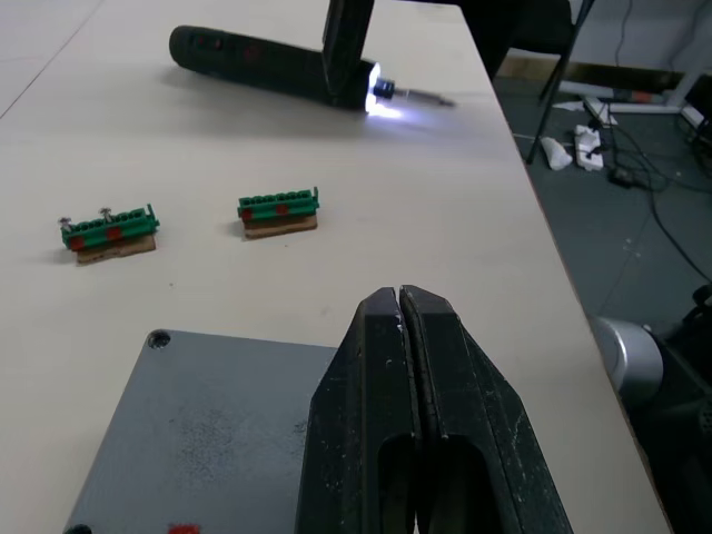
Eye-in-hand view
(1) Of the two, the spot at (278, 79) and the lid at (213, 427), which is closest to the camera?
Solution: The lid at (213, 427).
(2) What's the range from the camera to the spot at (524, 237)?
Solution: Approximately 271 mm.
(3) I'd like the distance from the camera to the spot at (338, 55).
Solution: Approximately 301 mm.
(4) the spot at (67, 226) further than 100 mm from cam
Solution: Yes.
(5) Quick check: how far is the lid at (213, 427) from the spot at (572, 290)?
Solution: Approximately 207 mm.
(6) At what distance from the camera does the spot at (361, 66) appear?
Solution: Approximately 323 mm.
